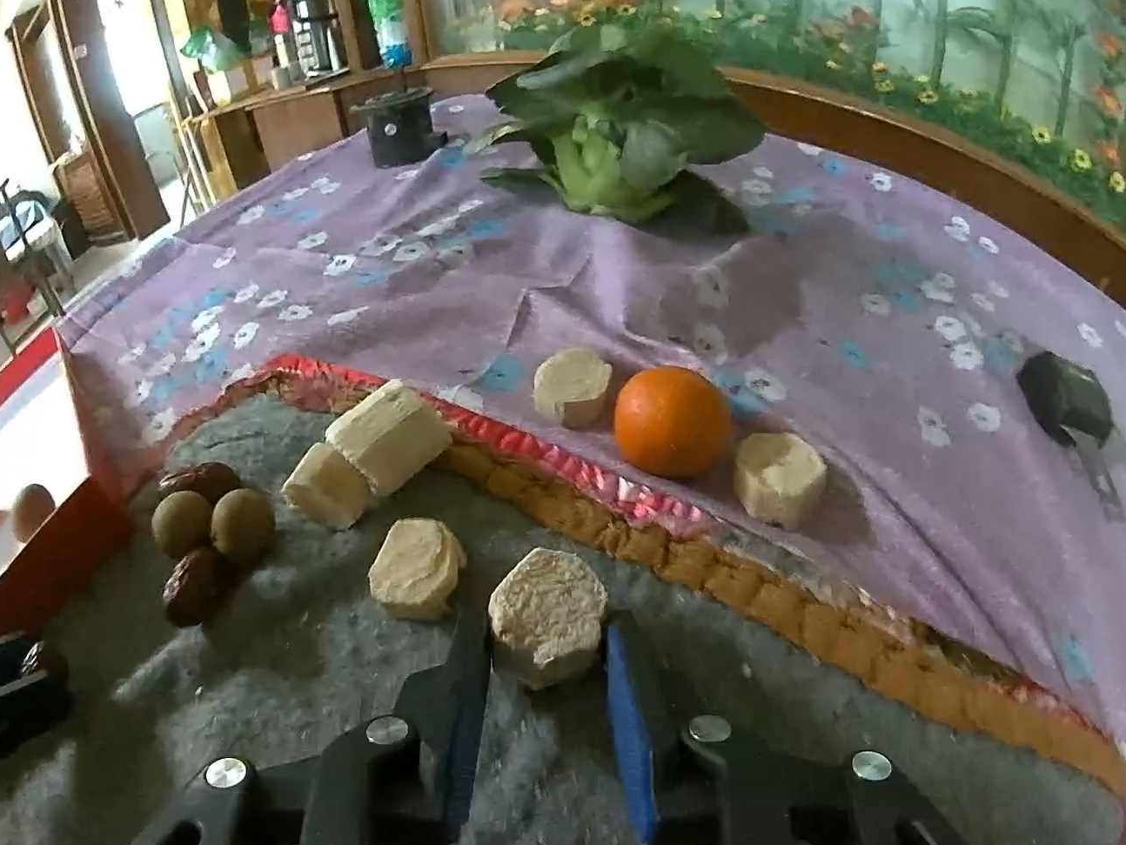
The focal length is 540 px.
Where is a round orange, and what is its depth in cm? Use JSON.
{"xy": [668, 413], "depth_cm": 14.6}
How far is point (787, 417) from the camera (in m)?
0.17
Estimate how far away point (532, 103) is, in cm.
25.0
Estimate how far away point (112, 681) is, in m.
0.13
